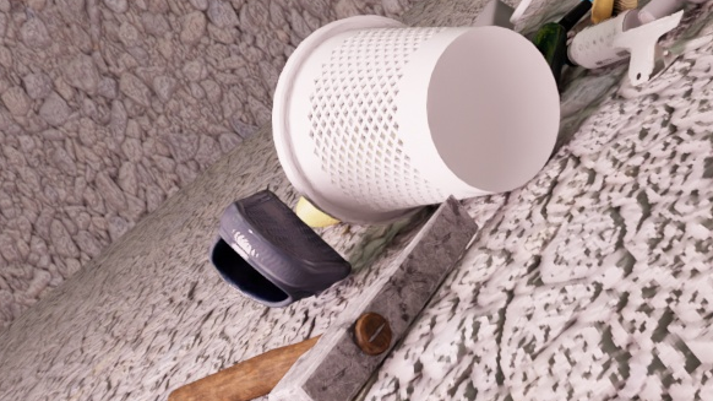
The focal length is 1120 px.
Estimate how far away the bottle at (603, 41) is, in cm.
105.0
